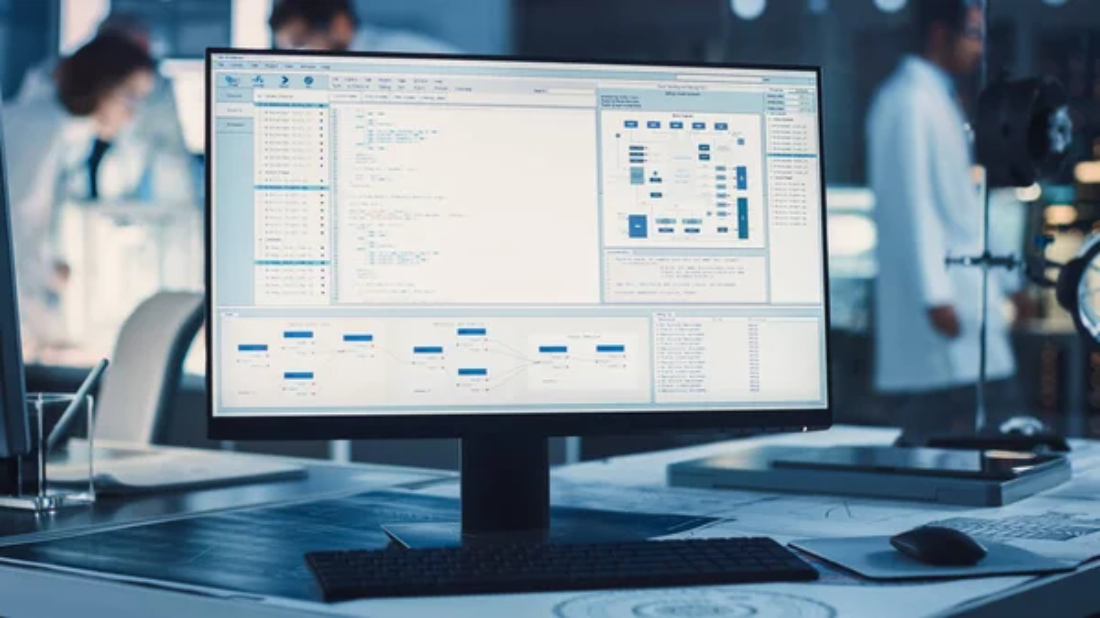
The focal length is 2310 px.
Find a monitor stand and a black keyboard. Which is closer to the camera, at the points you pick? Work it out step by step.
Monitor stand: pixel (501, 499), depth ≈ 207.5 cm
Black keyboard: pixel (552, 569), depth ≈ 186.7 cm
Compare the depths: 186.7 < 207.5
Closer to the camera: black keyboard
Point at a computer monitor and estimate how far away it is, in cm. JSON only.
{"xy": [510, 253], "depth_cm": 205.6}
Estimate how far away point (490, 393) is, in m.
2.040
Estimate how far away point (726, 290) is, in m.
2.094
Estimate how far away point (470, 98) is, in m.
2.060
